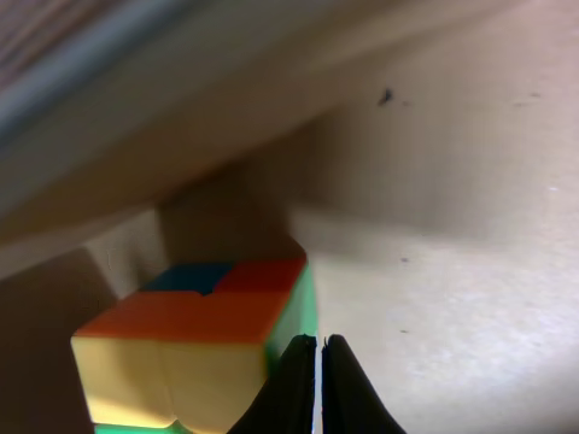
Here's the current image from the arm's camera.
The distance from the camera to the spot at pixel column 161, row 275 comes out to 128 mm.
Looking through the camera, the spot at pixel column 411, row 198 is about 119 mm away.
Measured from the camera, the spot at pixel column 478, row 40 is 105 mm away.
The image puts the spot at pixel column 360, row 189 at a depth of 122 mm.
